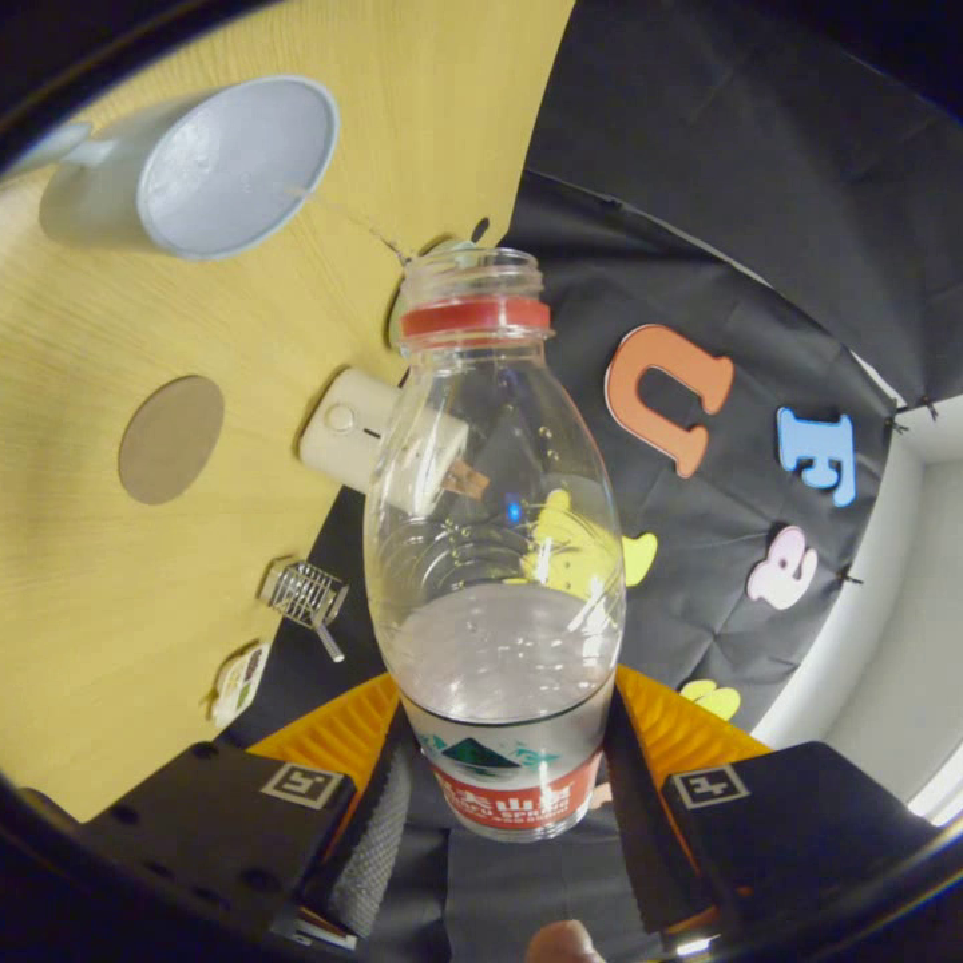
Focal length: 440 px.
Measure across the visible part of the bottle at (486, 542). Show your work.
Physical size ≈ 6.2 cm
Edges: (362, 538), (627, 547)
Size in the image = √((627 - 362)² + (547 - 538)²) = 265 px
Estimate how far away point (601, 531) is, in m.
0.096
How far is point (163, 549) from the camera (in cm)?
26.1
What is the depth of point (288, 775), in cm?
6.5
